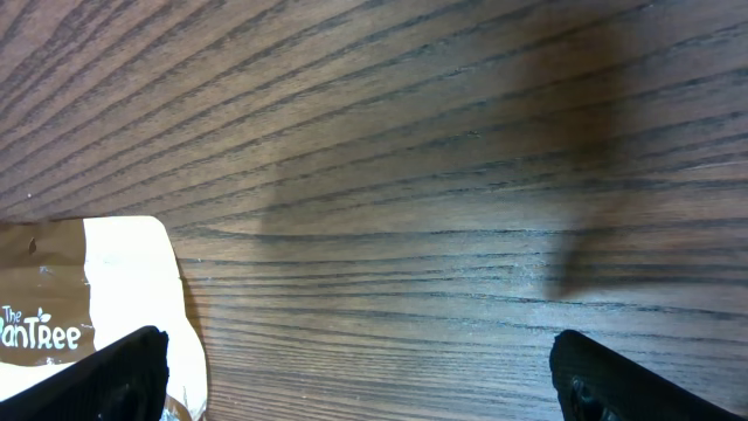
Sideways distance, fingertips to the brown snack bag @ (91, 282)?
4.8 inches to the left
how far is the brown snack bag in front of gripper along the direction its pointing
2.5 inches
